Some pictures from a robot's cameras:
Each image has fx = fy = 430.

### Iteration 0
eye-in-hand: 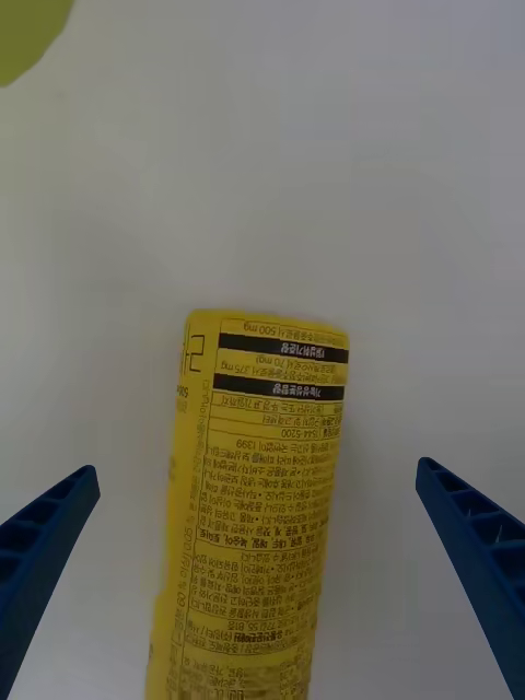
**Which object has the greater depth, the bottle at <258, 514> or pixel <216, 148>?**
pixel <216, 148>

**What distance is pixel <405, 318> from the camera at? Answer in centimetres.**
about 19.1 cm

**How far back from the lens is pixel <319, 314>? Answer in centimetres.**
about 19.3 cm


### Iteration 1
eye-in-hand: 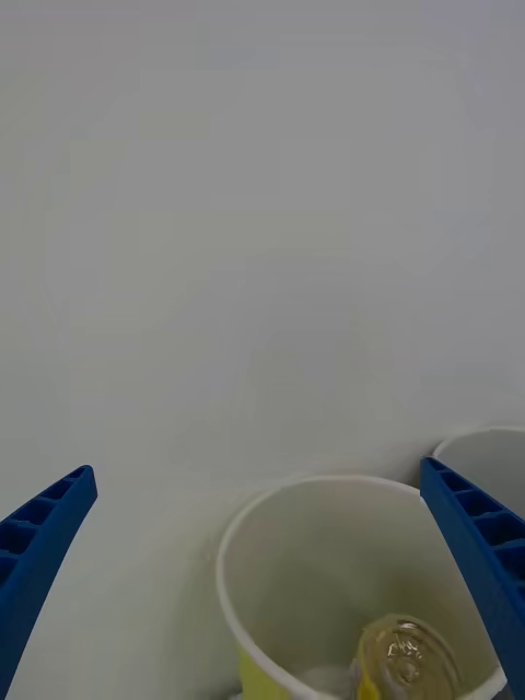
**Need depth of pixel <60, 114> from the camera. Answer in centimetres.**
about 24.1 cm

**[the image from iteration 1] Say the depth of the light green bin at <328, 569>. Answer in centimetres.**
about 41.5 cm

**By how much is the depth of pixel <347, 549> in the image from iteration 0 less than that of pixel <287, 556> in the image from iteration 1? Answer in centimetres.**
20.4 cm

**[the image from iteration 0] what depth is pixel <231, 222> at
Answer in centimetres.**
about 19.8 cm

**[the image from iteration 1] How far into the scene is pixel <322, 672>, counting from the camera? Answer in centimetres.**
about 44.1 cm

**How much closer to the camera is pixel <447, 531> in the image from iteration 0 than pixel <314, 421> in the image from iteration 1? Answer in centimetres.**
26.0 cm

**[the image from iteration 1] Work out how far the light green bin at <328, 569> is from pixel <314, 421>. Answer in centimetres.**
about 15.7 cm

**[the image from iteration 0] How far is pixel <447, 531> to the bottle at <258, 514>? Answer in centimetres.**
about 5.6 cm

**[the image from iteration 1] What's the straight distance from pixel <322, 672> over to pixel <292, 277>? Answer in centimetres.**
about 40.7 cm

